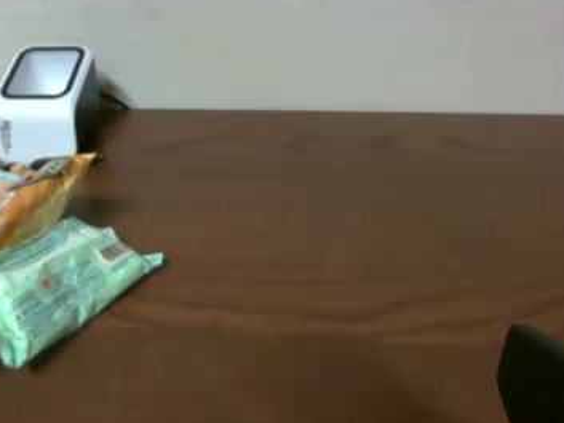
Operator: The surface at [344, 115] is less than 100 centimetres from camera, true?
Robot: yep
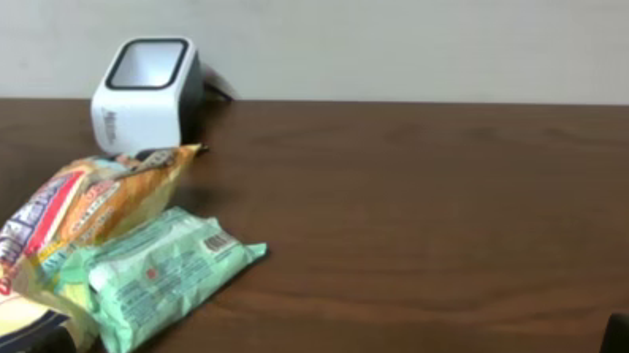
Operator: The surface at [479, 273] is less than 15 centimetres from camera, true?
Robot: nope
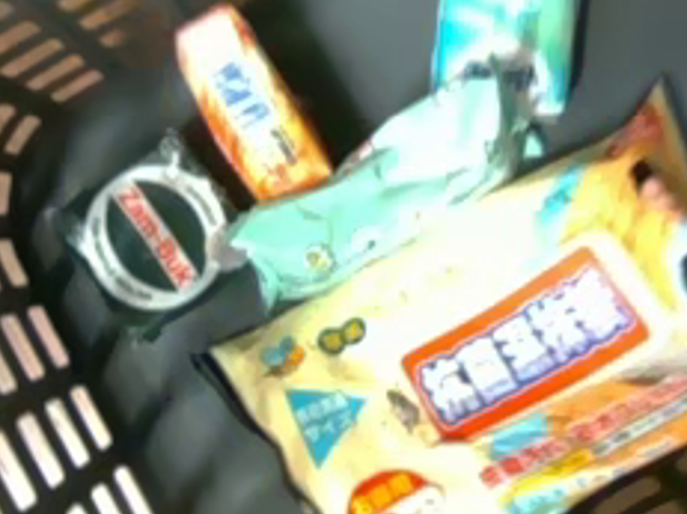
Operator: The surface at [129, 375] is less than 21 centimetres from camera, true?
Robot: nope
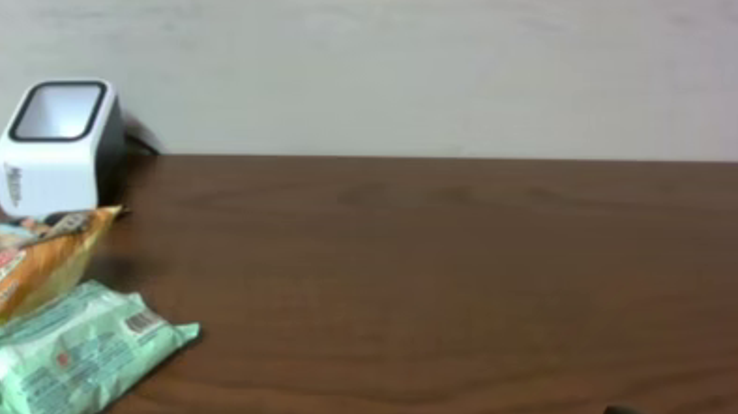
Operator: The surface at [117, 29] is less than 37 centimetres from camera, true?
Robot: nope
